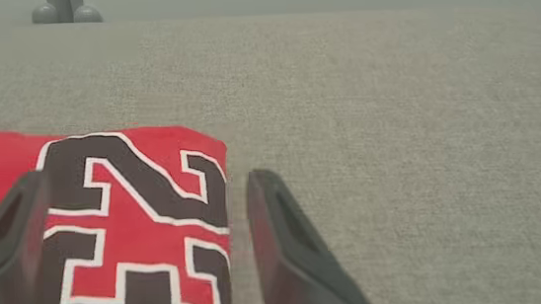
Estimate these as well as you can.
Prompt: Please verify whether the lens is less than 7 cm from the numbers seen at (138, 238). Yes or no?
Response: no

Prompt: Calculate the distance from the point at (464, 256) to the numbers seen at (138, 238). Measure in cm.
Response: about 12.9 cm

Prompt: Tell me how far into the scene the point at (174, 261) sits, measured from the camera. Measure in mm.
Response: about 151 mm

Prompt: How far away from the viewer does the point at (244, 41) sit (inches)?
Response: about 13.2 in

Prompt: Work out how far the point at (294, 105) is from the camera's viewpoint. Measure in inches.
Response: about 10.9 in

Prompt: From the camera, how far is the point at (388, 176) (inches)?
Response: about 9.5 in

